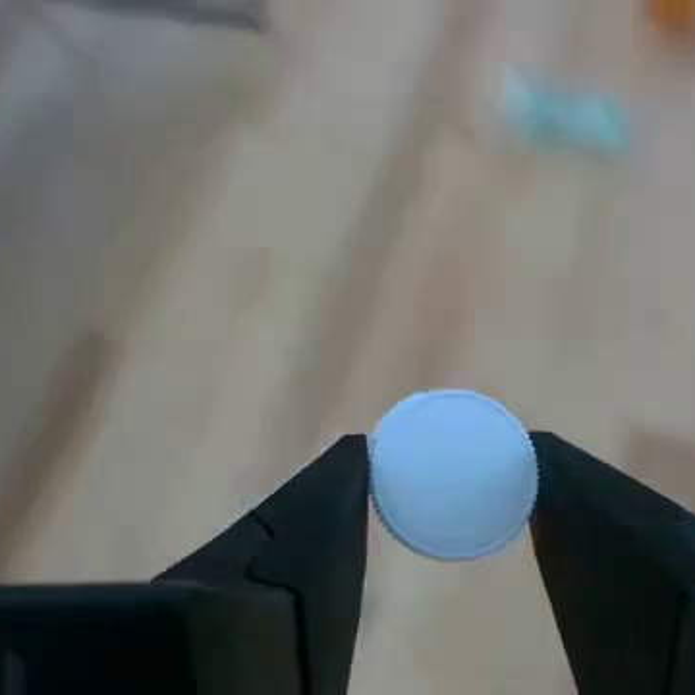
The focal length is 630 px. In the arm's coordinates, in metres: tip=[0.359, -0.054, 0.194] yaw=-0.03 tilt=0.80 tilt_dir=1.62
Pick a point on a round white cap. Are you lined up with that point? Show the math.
Round white cap: at (390, 481)
Where the gripper would land, going straight down: (446, 462)
Error right in the image ≈ -0.009 m
Error up in the image ≈ -0.007 m
Image right, in the arm's axes = (cos(yaw), sin(yaw)) = (cos(-0.03), sin(-0.03)) = (1.000, -0.030)
Image up, in the arm's axes = (-sin(yaw), cos(yaw)) = (0.030, 1.000)
Move = error right × image right + error up × image up = -0.009 × (1.000, -0.030) + (-0.007) × (0.030, 1.000) = (-0.009, -0.007) m
Target = tip + move = (0.359, -0.054) + (-0.009, -0.007) = (0.350, -0.061) m
Length of the move = √((-0.009)² + (-0.007)²) = 0.011 m
Lined up (within 0.02 m)? 0.011 < 0.02, so yes
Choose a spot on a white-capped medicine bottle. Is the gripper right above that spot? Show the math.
White-capped medicine bottle: at (452, 473)
Where the gripper would land, going straight down: (446, 462)
Error right in the image ≈ 0.000 m
Error up in the image ≈ -0.006 m
Image right, in the arm's axes = (cos(yaw), sin(yaw)) = (cos(-0.03), sin(-0.03)) = (1.000, -0.030)
Image up, in the arm's axes = (-sin(yaw), cos(yaw)) = (0.030, 1.000)
Move = error right × image right + error up × image up = 0.000 × (1.000, -0.030) + (-0.006) × (0.030, 1.000) = (0.000, -0.006) m
Target = tip + move = (0.359, -0.054) + (0.000, -0.006) = (0.359, -0.060) m
Length of the move = √(0.000² + (-0.006)²) = 0.006 m
Lined up (within 0.02 m)? 0.006 < 0.02, so yes
